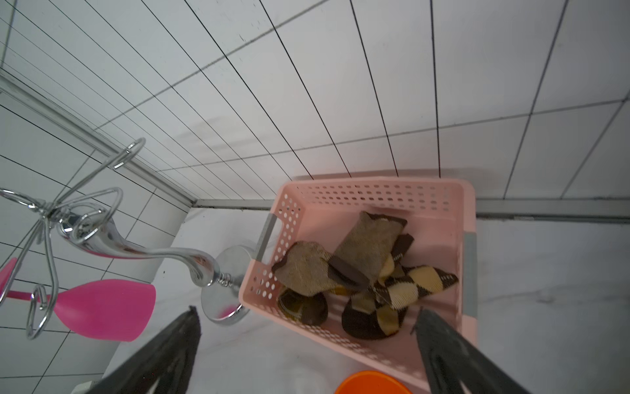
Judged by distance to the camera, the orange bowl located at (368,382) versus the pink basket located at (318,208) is closer.
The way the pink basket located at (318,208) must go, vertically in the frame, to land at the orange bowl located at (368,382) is down.
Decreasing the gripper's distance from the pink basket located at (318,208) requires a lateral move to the right.
